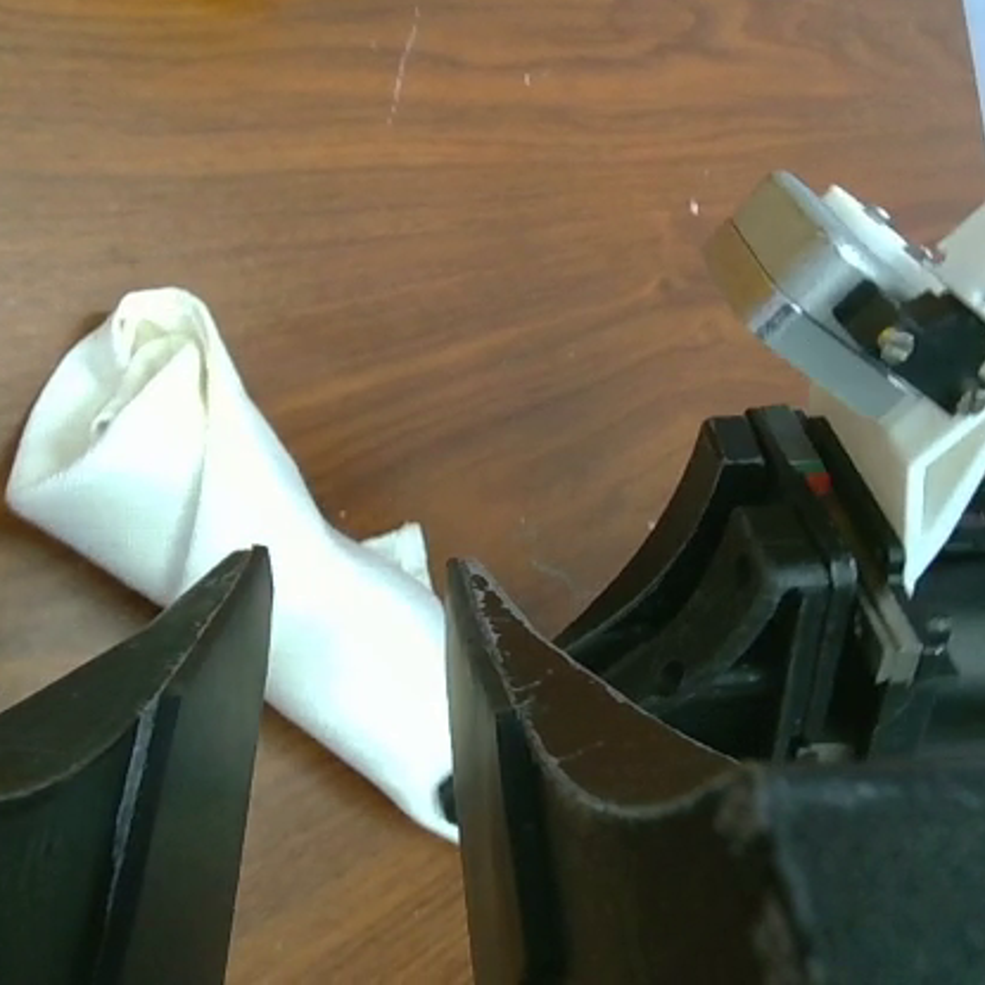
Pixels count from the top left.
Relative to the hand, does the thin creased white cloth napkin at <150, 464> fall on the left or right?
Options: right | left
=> left
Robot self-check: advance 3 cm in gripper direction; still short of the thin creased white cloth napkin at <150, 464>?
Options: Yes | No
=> Yes
